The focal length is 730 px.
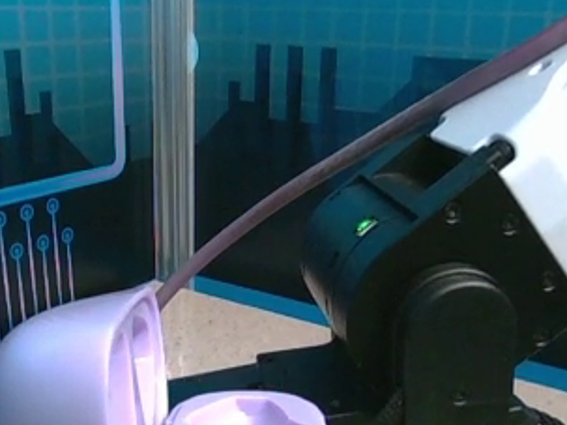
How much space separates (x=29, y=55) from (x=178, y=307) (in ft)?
1.066

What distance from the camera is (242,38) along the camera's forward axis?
88.0cm

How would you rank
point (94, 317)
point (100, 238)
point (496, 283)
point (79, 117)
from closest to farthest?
point (94, 317)
point (496, 283)
point (79, 117)
point (100, 238)

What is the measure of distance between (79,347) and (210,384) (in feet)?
0.578

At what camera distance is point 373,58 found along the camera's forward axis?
802 mm

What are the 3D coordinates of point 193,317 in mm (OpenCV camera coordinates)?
(-104, 122, 832)

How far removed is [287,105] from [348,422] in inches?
26.60

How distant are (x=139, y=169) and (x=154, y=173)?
0.028 metres

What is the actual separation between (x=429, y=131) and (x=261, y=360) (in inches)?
3.87

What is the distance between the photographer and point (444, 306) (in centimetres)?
19.1

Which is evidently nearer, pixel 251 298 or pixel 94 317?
pixel 94 317

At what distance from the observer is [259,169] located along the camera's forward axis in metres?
0.906

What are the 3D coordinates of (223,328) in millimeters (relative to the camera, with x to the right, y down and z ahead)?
(-67, 129, 800)

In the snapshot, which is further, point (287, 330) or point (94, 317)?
point (287, 330)

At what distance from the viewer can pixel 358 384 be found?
235 mm

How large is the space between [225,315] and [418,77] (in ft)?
1.100

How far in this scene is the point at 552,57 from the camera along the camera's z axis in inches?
9.04

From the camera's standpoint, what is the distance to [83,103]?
2.718 feet

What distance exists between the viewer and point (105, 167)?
874 mm

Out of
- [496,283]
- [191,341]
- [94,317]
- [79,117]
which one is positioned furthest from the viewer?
[79,117]

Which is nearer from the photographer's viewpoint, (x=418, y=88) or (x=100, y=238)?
(x=418, y=88)

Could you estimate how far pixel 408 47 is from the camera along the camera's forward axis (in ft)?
2.561

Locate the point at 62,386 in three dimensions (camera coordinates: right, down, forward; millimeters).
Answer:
(-22, 17, 69)
